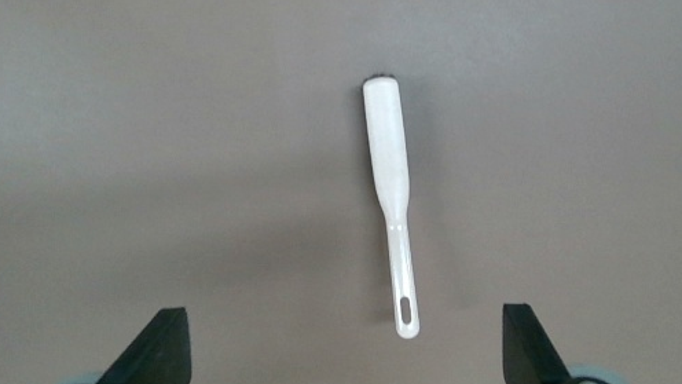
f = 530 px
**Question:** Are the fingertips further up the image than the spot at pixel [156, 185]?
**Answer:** no

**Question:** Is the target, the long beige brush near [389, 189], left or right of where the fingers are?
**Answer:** right

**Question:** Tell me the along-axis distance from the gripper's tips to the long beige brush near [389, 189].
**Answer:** 40.9 cm

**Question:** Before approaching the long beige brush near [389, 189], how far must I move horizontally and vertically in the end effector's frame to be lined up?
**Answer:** 2.4 cm to the right and 6.2 cm down

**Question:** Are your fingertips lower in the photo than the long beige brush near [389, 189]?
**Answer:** yes

